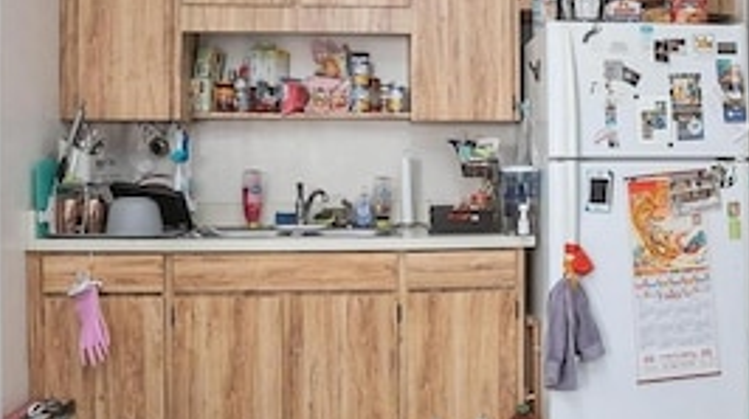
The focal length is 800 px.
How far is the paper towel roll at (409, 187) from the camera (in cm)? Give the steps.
Edges: (410, 154), (409, 228)
True size ≈ 34.0 cm
Size in the image = sqrt((410 - 409)^2 + (228 - 154)^2) = 74 px
Depth = focal length * true size / size in the image = 800 * 34.0 / 74 = 367.6 cm
